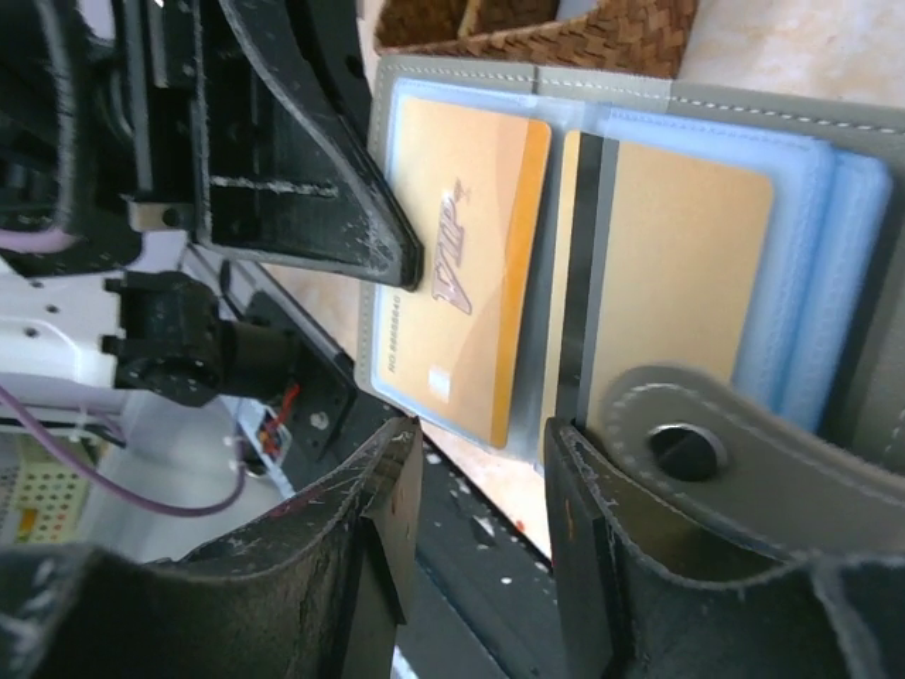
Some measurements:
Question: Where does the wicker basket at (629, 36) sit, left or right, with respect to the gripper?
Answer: Should be right.

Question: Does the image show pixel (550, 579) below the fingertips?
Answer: Yes.

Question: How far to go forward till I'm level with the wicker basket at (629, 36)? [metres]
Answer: 0.238m along the approach axis.

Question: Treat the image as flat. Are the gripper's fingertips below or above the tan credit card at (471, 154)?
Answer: In the image, the gripper's fingertips are below the tan credit card at (471, 154).

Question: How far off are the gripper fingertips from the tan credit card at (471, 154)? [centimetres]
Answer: Around 6.7cm, I'd say.

